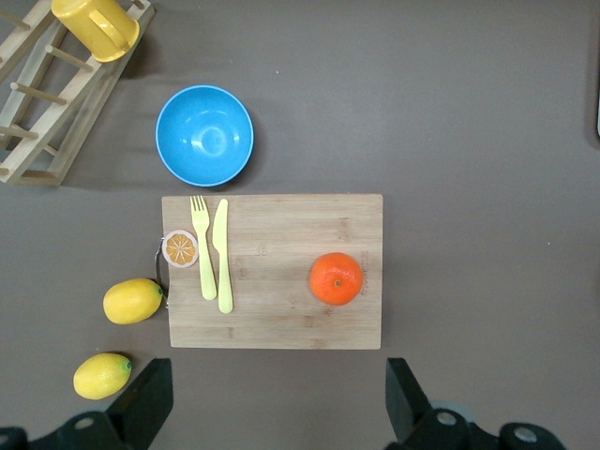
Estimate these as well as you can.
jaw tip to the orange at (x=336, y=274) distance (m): 0.33
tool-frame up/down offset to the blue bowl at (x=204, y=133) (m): 0.17 up
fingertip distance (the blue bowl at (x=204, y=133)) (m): 0.43
